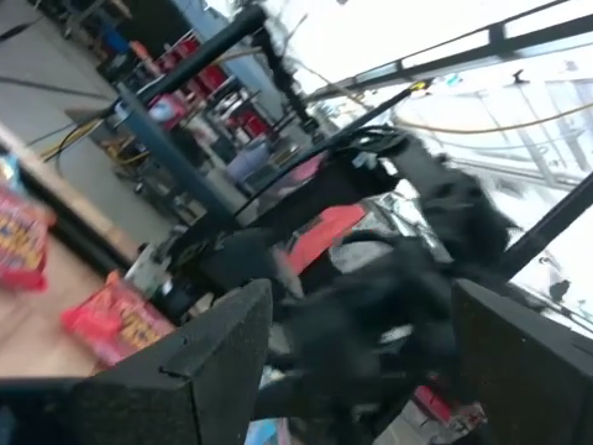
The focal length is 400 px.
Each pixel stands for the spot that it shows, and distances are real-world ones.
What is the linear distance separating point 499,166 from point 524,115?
0.760 m

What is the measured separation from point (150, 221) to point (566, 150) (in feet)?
11.615

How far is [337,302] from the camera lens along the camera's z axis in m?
0.289

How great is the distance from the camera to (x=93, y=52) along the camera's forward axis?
5.175 meters

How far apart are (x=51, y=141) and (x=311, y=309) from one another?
3333 mm

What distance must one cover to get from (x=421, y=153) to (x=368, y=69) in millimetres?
3688

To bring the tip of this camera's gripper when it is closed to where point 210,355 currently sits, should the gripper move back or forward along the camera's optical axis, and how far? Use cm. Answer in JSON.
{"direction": "back", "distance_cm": 4.2}

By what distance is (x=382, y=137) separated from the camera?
48.6cm

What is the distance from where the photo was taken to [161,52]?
5146 mm

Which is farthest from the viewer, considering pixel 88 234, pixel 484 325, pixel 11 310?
pixel 88 234

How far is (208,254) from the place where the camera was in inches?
24.01

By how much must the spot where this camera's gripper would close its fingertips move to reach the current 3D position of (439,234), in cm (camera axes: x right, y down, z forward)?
(8.8, -1.1, 18.2)

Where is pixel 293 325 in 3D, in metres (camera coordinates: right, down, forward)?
(-0.002, 0.073, 0.285)

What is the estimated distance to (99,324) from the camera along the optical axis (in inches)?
18.40

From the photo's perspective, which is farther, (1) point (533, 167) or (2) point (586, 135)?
(1) point (533, 167)

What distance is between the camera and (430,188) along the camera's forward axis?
33.3cm

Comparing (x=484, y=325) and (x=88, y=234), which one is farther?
(x=88, y=234)

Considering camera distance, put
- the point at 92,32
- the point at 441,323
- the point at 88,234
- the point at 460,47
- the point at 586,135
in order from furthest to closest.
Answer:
the point at 92,32, the point at 586,135, the point at 460,47, the point at 88,234, the point at 441,323

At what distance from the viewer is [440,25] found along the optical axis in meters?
2.938

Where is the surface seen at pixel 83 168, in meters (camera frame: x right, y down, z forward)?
(-1.606, -0.406, 3.142)

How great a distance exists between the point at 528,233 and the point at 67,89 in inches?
182.19

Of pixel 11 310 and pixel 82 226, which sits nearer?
pixel 11 310

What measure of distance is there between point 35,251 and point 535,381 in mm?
511

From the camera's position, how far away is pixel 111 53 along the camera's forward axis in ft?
16.942

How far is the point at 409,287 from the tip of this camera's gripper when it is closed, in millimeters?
182

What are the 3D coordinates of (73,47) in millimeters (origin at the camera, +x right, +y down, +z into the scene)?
(-2733, -2151, 5116)

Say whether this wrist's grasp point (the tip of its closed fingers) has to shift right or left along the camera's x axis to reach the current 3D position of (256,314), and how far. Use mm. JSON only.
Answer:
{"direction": "left", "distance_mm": 27}
